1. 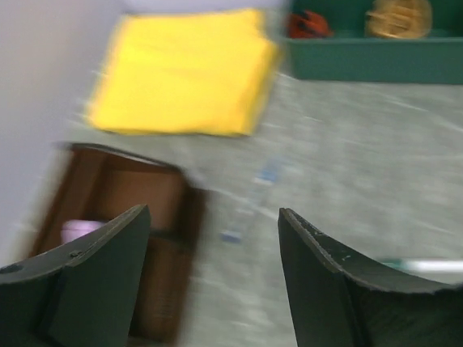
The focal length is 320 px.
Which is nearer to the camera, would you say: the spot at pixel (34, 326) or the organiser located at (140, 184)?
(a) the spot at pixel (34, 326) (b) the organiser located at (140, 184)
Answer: (a) the spot at pixel (34, 326)
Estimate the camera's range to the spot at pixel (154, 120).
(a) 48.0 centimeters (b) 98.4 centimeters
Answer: (a) 48.0 centimeters
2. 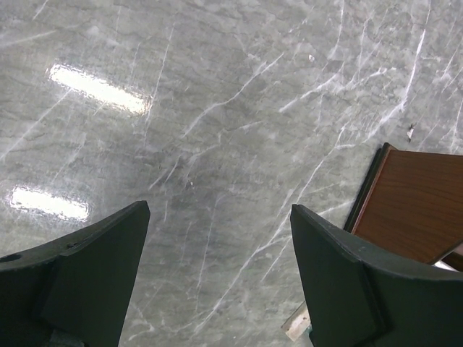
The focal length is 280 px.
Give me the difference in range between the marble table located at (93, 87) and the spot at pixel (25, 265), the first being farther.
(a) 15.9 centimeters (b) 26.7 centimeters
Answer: (a) 15.9 centimeters
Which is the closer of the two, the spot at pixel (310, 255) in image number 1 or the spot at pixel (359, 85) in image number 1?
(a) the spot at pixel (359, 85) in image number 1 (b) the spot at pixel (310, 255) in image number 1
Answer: (b) the spot at pixel (310, 255) in image number 1
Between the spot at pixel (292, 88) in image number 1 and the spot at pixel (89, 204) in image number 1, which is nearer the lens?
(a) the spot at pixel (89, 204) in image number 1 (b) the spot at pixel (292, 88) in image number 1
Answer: (a) the spot at pixel (89, 204) in image number 1
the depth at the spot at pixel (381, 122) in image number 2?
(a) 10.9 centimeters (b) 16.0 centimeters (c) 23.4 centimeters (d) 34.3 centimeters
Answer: (d) 34.3 centimeters
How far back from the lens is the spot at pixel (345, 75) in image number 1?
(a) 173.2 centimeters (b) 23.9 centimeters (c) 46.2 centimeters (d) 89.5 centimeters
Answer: (c) 46.2 centimeters
